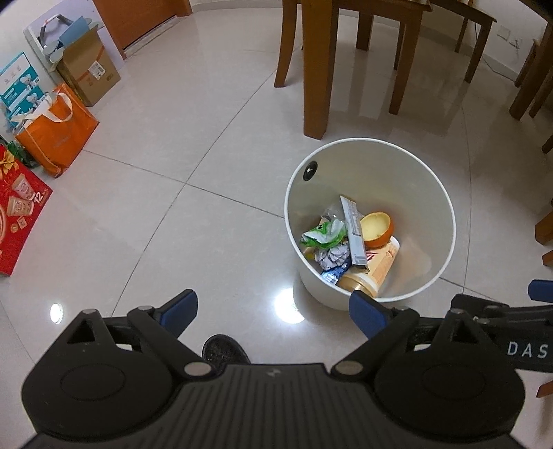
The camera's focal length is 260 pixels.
Comparing pixel [289, 173] and pixel [276, 278], the more distant object is pixel [289, 173].
The depth of pixel [211, 41] is 108.2 cm.
The real-world distance between pixel [276, 278] and pixel [289, 173] is approximately 27.0 cm.
